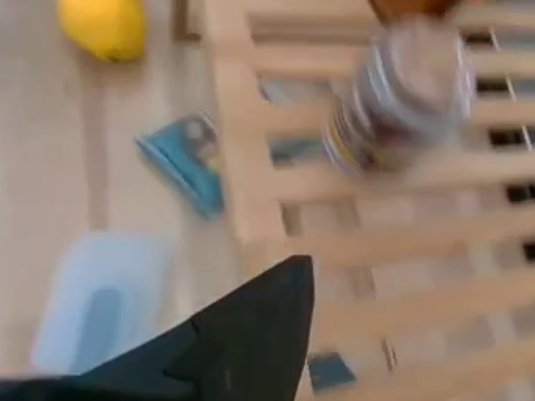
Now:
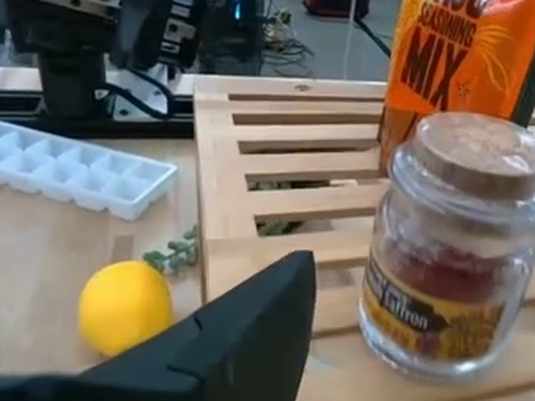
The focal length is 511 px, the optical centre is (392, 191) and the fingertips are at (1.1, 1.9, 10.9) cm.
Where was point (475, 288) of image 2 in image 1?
[408, 144]
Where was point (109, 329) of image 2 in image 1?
[89, 33]
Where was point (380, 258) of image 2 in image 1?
[347, 107]
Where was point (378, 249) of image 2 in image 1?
[346, 105]
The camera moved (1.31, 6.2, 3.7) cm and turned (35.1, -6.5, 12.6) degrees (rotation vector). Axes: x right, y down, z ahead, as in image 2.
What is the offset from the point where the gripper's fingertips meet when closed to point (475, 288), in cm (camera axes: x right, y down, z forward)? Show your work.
Match in image 1: (408, 144)
Lens distortion: small
Corrected for the turn = (408, 144) rotated by (-35.1, 6.5, -12.6) degrees = (501, 472)
Parallax in y = 472 − 288 = 184 px
Pixels from centre = 472 − 191 = 281 px
Depth = (focal length × move down − pixels from centre × move ahead) / parallax = (511 × 6.2 − 281 × 3.7) / 184 = (3168.2 − 1039.7) / 184 = 2128.5 / 184 = 11.6 cm
Right of the camera = (x − centre x) × depth / focal length = (475 − 392) × 11.6 / 511 = 1.9 cm
Down from the camera = (y − centre y) × depth / focal length = (288 − 191) × 11.6 / 511 = 2.2 cm
From the fingertips = (right, down, depth) − fingertips = (1.9, 2.2, 11.6) − (1.1, 1.9, 10.9) = (0.8, 0.3, 0.7) cm
Between the fingers? maybe
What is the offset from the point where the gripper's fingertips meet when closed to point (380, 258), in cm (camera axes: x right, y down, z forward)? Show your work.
Match in image 1: (347, 107)
Lens distortion: small
Corrected for the turn = (347, 107) rotated by (-35.1, 6.5, -12.6) degrees = (424, 442)
Parallax in y = 442 − 258 = 184 px
Pixels from centre = 442 − 191 = 251 px
Depth = (focal length × move down − pixels from centre × move ahead) / parallax = (511 × 6.2 − 251 × 3.7) / 184 = (3168.2 − 928.7) / 184 = 2239.5 / 184 = 12.2 cm
Right of the camera = (x − centre x) × depth / focal length = (380 − 392) × 12.2 / 511 = -0.3 cm
Down from the camera = (y − centre y) × depth / focal length = (258 − 191) × 12.2 / 511 = 1.6 cm
From the fingertips = (right, down, depth) − fingertips = (-0.3, 1.6, 12.2) − (1.1, 1.9, 10.9) = (-1.4, -0.3, 1.3) cm
Between the fingers? maybe
